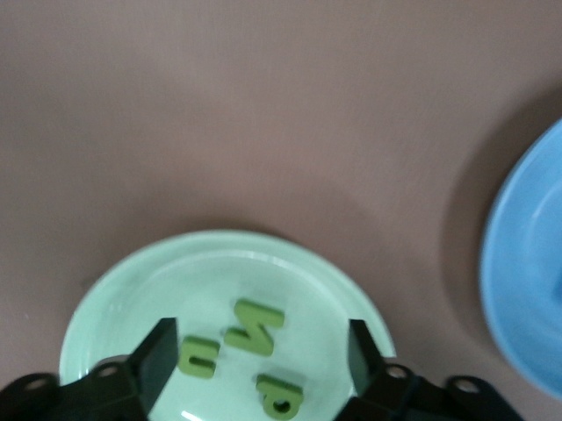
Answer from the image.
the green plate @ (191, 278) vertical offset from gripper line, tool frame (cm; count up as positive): 2.0
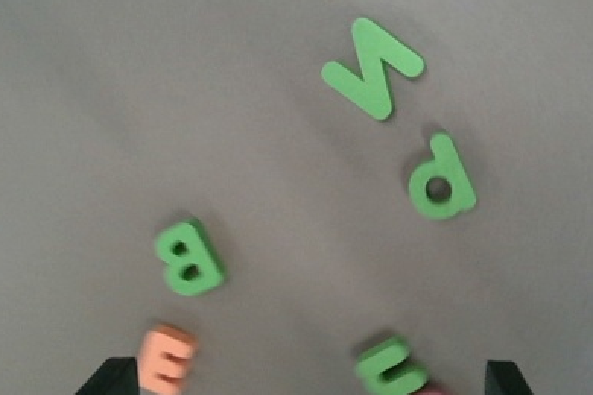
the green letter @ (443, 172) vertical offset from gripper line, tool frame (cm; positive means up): 5.5
